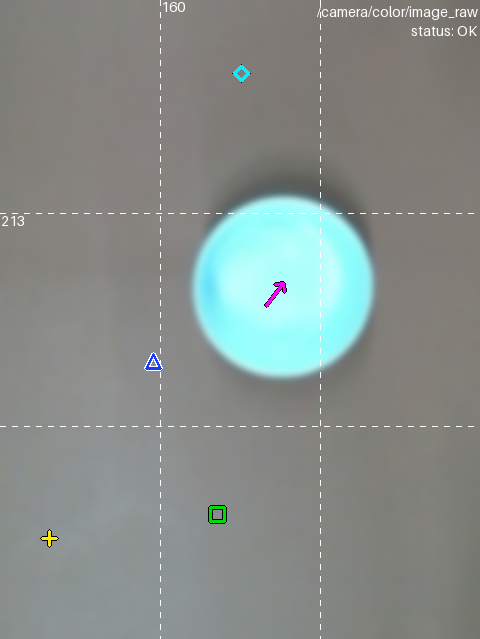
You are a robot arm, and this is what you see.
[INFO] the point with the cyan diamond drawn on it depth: 0.56 meters
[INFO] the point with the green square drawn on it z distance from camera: 0.62 meters
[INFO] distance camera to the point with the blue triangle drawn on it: 0.60 meters
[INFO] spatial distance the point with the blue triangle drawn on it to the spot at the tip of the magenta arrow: 0.11 meters
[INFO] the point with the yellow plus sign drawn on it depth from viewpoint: 0.62 meters
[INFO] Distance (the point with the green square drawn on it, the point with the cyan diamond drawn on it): 0.32 meters
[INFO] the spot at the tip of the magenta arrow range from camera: 0.58 meters
